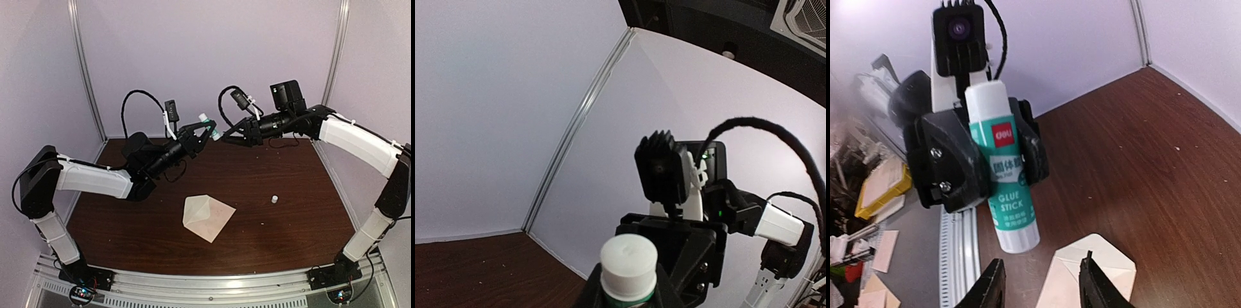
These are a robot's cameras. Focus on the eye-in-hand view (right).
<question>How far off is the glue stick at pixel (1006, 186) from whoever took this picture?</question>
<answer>Around 3.4 in.</answer>
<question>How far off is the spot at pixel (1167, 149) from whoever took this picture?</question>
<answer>Around 17.5 in.</answer>
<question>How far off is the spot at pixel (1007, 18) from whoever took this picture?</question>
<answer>Around 21.9 in.</answer>
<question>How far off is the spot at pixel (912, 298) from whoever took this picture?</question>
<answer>Around 16.8 in.</answer>
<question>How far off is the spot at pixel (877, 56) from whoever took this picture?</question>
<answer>Around 19.6 in.</answer>
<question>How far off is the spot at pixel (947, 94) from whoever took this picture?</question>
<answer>Around 6.1 in.</answer>
